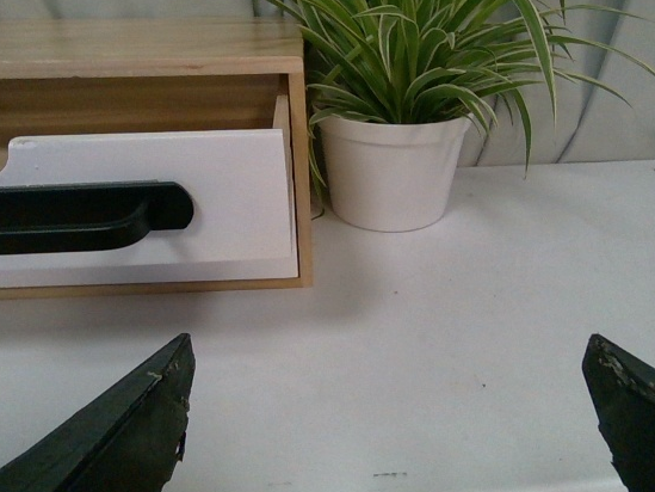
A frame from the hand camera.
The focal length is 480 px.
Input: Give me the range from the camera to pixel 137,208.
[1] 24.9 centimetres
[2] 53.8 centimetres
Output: 1
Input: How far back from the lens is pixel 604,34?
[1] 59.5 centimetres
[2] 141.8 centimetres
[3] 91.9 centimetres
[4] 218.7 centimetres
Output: 1
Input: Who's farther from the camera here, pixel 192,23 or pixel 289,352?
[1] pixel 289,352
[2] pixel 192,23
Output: 2
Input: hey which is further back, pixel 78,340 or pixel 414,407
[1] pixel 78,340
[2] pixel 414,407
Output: 1
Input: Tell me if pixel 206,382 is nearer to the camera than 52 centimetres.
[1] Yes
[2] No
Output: 1
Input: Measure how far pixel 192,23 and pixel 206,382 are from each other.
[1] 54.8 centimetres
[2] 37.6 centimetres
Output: 2
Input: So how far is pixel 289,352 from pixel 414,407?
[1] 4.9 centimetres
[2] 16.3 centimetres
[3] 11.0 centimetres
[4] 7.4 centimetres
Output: 3
